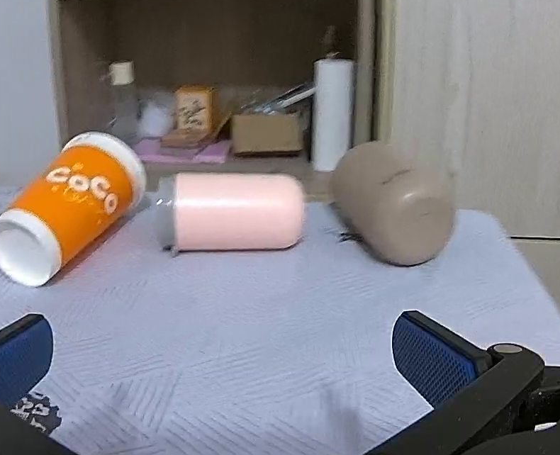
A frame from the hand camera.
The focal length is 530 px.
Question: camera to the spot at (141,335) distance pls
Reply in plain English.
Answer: That's 32.6 centimetres.

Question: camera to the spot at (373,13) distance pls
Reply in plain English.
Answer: That's 70.1 centimetres.

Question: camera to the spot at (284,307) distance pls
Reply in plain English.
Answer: That's 36.2 centimetres.

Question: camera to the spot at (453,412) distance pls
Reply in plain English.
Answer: That's 7.0 centimetres.

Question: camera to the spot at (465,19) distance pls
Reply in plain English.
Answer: That's 63.6 centimetres.

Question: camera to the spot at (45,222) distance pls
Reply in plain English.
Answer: That's 35.6 centimetres.

